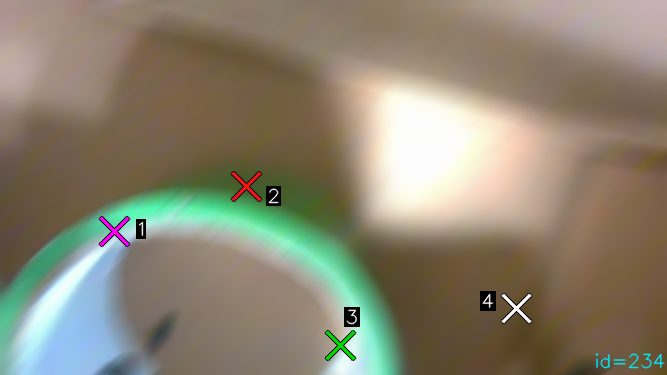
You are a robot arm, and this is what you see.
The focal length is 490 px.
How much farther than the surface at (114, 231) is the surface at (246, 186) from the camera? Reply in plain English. From the camera, the surface at (246, 186) is more distant than the surface at (114, 231) by 2.6 centimeters.
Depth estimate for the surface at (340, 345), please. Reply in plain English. The distance from the camera to the surface at (340, 345) comes out to 16.5 centimeters.
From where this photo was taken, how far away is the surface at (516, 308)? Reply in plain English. Seen from the camera, the surface at (516, 308) lies at a depth of 16.3 centimeters.
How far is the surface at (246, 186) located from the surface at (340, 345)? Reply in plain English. Straight-line distance, the surface at (246, 186) to the surface at (340, 345): 7.0 centimeters.
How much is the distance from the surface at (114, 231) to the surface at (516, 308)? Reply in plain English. The straight-line distance between the surface at (114, 231) and the surface at (516, 308) is 12.8 centimeters.
